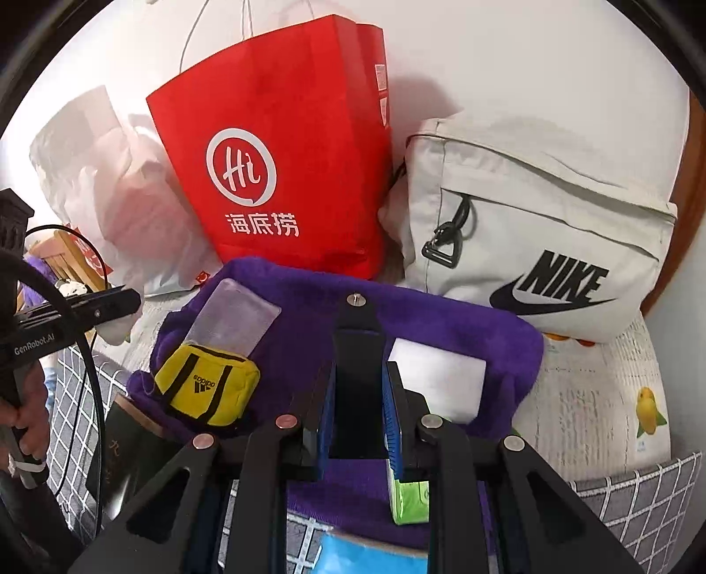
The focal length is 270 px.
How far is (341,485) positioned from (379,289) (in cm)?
18.0

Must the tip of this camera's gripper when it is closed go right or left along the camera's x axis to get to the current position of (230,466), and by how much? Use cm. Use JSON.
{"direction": "left", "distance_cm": 3.9}

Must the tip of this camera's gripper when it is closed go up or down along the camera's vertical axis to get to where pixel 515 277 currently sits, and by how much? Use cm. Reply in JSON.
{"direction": "up", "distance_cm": 5.6}

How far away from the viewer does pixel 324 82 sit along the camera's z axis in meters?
0.142

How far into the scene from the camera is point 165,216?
28.1cm

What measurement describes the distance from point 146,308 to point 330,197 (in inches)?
13.60

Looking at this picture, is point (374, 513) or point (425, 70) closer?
point (374, 513)

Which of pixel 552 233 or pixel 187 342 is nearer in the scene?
pixel 552 233

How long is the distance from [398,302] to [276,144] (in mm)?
181

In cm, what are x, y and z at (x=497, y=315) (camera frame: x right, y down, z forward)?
(12.7, 1.4, 22.5)

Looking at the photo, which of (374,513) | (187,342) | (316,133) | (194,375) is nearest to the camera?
(374,513)

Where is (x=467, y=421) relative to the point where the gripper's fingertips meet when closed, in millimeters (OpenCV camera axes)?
(82, 56, 52)

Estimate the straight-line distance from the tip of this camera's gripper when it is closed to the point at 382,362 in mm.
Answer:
16

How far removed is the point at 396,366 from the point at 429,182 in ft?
0.563

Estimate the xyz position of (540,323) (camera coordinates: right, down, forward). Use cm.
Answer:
(17.9, 2.3, 22.3)

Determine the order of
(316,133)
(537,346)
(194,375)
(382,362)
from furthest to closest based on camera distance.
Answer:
(194,375)
(537,346)
(316,133)
(382,362)

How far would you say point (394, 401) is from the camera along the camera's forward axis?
9.1 cm

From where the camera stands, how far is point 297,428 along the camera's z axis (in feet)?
0.247

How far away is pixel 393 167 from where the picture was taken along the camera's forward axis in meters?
0.286

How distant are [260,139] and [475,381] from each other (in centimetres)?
26.1

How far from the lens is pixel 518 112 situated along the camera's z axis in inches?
8.88

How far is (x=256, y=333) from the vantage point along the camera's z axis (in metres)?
0.271

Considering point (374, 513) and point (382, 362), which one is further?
point (374, 513)

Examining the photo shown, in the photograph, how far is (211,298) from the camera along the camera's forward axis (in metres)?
0.282

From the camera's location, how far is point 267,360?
0.832 feet

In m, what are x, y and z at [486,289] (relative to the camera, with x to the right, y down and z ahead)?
(0.115, -0.010, 0.225)

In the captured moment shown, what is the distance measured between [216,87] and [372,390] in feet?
0.829
